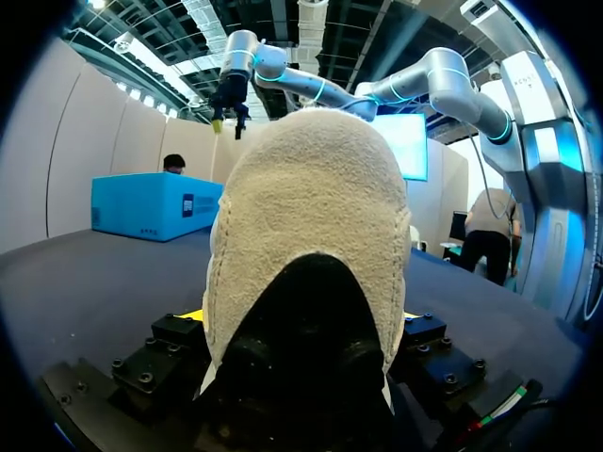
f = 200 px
### Which is further off, point column 194, row 234 or point column 255, row 300?
Point column 194, row 234.

### how far away is point column 433, row 140 from the camera in this shot
Somewhere near 76.9 inches.

### What depth would a depth sensor at the camera report for point column 184, row 132?
Approximately 81.3 inches.

### Quick one: depth of point column 413, row 78?
The camera is 14.1 inches from point column 413, row 78.

### Give me the depth of point column 163, row 306.
It's 5.4 inches away.

